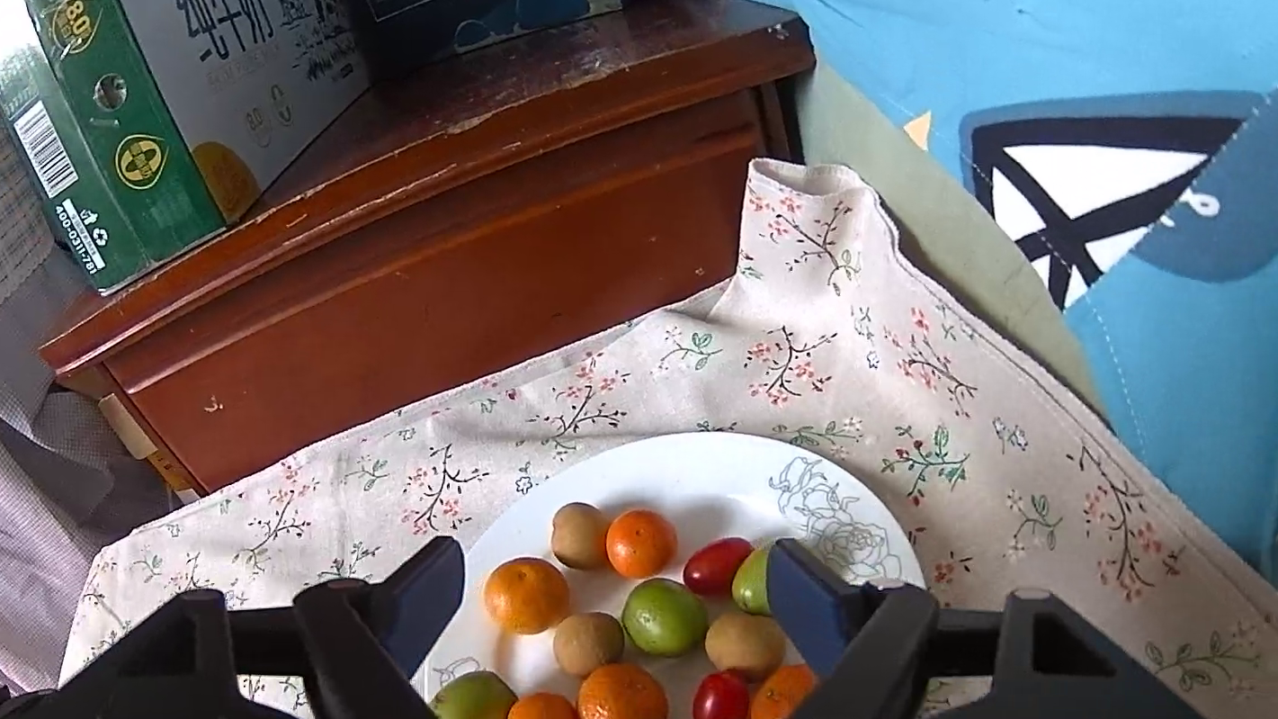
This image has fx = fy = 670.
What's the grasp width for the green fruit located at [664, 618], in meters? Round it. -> The green fruit located at [664, 618] measures 0.03 meters across.
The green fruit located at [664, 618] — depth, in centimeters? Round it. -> The z-distance from the camera to the green fruit located at [664, 618] is 24 centimeters.
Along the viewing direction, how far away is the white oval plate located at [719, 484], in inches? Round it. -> Seen from the camera, the white oval plate located at [719, 484] lies at a depth of 12 inches.
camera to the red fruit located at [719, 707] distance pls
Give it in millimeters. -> From the lens, the red fruit located at [719, 707] is about 212 millimeters away.
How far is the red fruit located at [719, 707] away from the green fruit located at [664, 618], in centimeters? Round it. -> Measured point to point, the red fruit located at [719, 707] and the green fruit located at [664, 618] are 4 centimeters apart.
